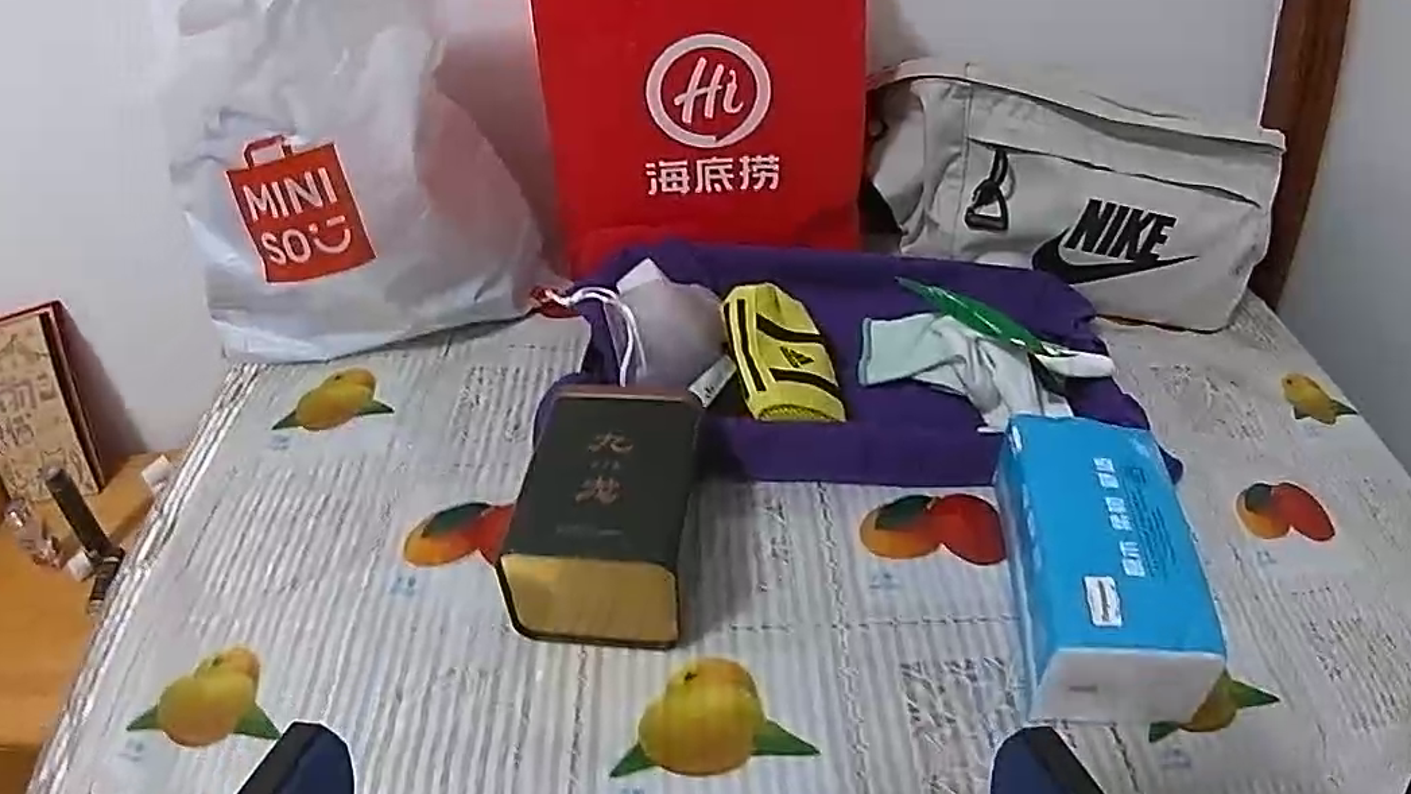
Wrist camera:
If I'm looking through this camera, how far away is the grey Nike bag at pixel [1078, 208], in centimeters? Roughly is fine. The depth is 53 centimeters.
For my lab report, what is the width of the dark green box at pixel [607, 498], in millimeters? My estimate is 79 millimeters.
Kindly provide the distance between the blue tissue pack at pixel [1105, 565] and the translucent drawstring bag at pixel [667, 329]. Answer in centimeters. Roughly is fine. Straight line: 28 centimeters.
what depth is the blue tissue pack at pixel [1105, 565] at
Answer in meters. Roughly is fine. It's roughly 0.33 meters from the lens.
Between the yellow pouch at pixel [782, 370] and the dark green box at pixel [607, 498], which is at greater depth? The more distant is the yellow pouch.
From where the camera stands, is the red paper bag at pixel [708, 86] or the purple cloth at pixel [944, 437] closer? Closer: the purple cloth
